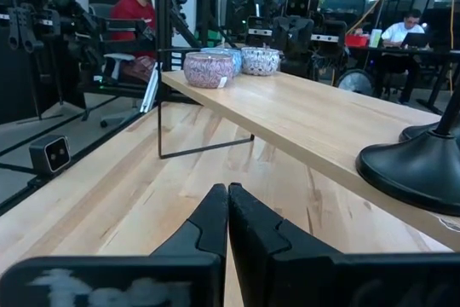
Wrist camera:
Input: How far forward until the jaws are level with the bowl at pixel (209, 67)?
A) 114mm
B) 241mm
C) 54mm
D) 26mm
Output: B
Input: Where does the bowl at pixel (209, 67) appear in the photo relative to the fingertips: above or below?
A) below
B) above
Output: B
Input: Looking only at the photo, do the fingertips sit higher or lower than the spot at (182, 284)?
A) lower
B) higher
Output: B
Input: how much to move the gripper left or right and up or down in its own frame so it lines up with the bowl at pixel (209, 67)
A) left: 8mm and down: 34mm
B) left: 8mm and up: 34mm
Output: B
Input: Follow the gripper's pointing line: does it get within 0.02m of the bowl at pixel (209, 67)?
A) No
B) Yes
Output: A
